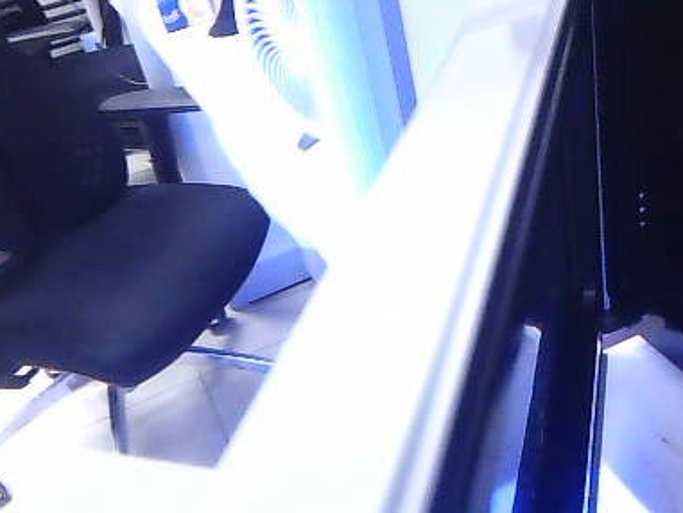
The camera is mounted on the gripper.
the surface at (104, 284) ↔ the surface at (499, 49) distance ... 1061 millimetres
depth reading for the surface at (443, 269) ... 155 millimetres
the surface at (511, 18) camera distance ... 263 millimetres
